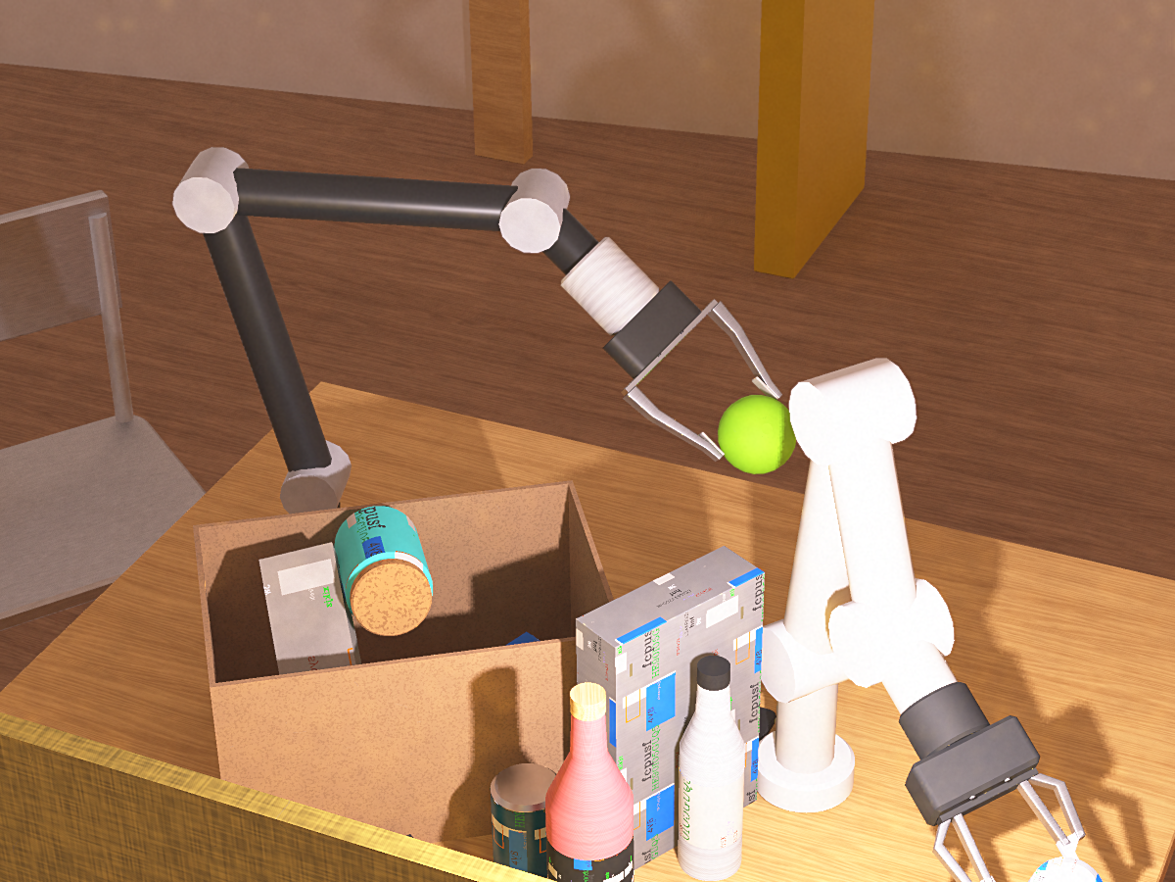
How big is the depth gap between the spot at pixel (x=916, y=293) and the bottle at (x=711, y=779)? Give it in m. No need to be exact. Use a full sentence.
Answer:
Along the optical axis, the spot at pixel (x=916, y=293) lies beyond the bottle at (x=711, y=779) by 2.9m.
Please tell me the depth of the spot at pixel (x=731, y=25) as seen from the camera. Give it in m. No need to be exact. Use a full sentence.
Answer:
By my estimate, the spot at pixel (x=731, y=25) is 5.6m from the camera.
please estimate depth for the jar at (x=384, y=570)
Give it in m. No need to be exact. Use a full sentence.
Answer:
The estimated depth of the jar at (x=384, y=570) from the camera is 2.3m.
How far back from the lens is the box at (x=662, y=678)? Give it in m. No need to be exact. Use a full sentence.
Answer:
Seen from the camera, the box at (x=662, y=678) lies at a depth of 2.2m.
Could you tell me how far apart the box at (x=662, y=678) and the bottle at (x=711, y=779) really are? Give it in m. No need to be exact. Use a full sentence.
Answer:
The box at (x=662, y=678) and the bottle at (x=711, y=779) are 0.1m apart.
